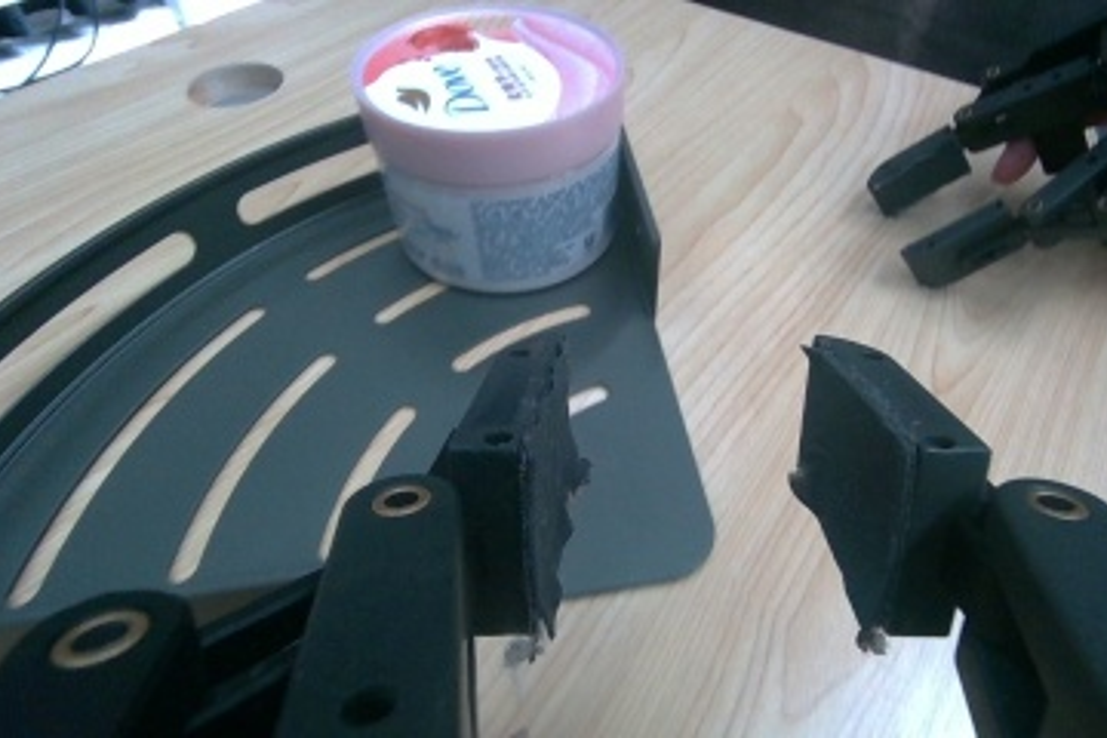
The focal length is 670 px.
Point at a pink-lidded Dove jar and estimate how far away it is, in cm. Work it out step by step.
Location: (490, 84)
Endpoints: (376, 149), (616, 149)
Apparent size = 616 - 376 = 240 px
Actual size ≈ 8.3 cm
Distance from the camera = focal length * actual size / apparent size = 670 * 8.3 / 240 = 23.2 cm
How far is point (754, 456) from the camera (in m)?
0.22
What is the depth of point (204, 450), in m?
0.21
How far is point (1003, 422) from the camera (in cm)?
23.2
